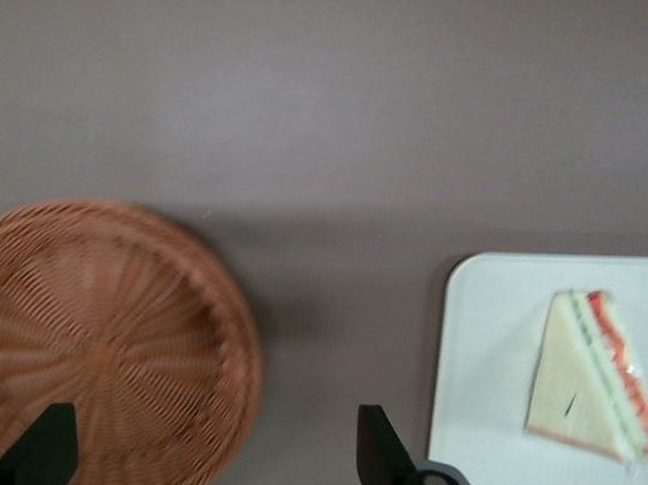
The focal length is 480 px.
* **lateral gap from the fingertips to the round reddish-brown wicker basket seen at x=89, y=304:** left 140 millimetres
* **axial distance tip to the round reddish-brown wicker basket:** 275 millimetres
